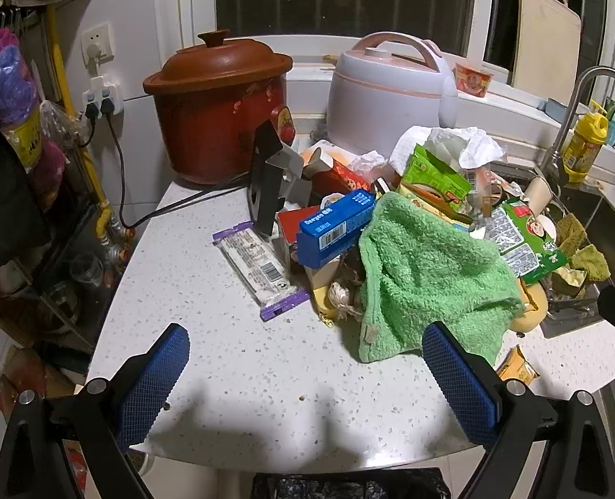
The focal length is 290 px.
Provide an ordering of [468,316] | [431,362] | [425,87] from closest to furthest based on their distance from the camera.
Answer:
1. [431,362]
2. [468,316]
3. [425,87]

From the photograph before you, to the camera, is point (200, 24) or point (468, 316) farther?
point (200, 24)

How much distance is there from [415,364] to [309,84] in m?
0.516

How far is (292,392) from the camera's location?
23.0 centimetres

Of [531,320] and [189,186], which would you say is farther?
[189,186]

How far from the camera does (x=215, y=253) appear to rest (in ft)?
1.118

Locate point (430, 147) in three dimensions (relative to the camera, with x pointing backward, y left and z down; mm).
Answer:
(-271, -128, -106)

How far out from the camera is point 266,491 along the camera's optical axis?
430 millimetres

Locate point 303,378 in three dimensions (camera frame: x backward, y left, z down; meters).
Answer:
(-0.240, 0.004, 0.114)

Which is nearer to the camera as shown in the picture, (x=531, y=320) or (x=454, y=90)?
(x=531, y=320)

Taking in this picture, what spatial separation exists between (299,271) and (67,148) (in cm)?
60.2

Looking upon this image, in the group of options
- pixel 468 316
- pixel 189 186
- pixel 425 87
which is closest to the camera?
pixel 468 316

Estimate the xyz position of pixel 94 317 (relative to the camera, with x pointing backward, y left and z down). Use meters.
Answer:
(-0.722, 0.671, 0.216)

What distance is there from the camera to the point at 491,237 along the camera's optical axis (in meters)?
0.309

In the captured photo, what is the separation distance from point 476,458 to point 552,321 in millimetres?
855

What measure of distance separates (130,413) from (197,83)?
350mm

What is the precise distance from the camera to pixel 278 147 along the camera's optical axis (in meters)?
0.286

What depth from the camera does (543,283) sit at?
293 millimetres

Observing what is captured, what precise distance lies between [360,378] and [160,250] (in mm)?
283

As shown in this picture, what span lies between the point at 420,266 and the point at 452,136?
146mm

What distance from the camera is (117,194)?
2.184 ft

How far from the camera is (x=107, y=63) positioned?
1.368ft

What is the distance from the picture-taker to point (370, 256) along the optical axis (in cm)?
22.8
